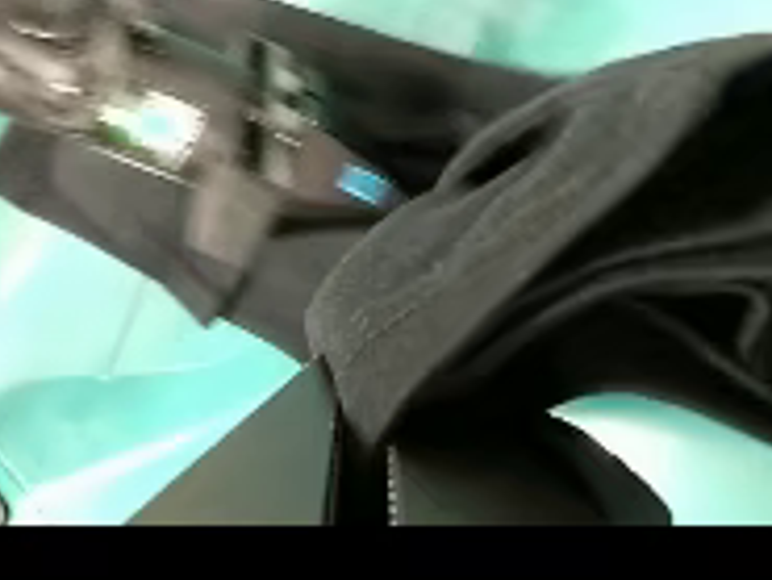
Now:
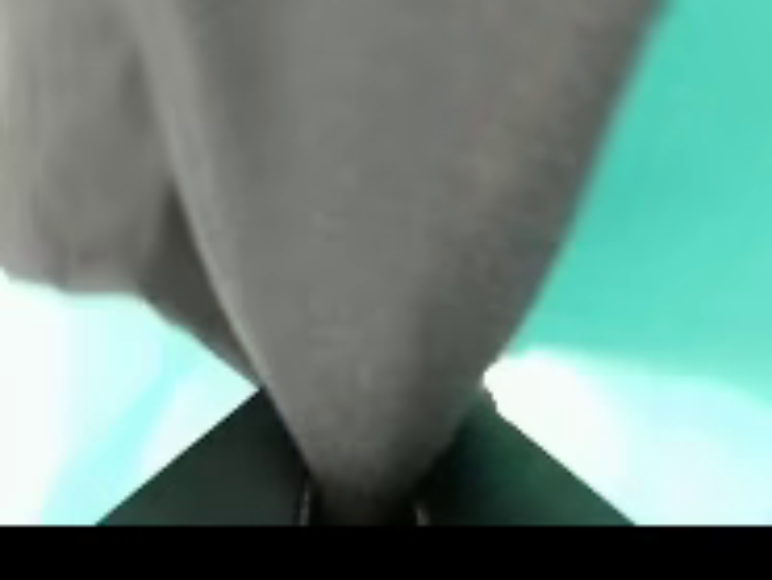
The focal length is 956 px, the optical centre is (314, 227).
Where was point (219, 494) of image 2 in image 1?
on the gripper
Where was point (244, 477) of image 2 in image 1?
on the gripper
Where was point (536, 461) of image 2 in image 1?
on the gripper
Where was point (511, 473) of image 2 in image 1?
on the gripper
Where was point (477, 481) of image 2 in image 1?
on the gripper
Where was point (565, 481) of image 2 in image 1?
on the gripper
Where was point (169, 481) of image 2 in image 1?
on the gripper
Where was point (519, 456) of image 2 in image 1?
on the gripper
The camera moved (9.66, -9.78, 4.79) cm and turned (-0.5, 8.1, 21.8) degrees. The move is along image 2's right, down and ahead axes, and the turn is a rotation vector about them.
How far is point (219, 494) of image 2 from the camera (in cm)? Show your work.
Same point in image 1: it moves with the camera, so can't triangulate
Depth ≈ 11.1 cm
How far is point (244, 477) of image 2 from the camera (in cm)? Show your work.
Same point in image 1: it moves with the camera, so can't triangulate
Depth ≈ 11.5 cm
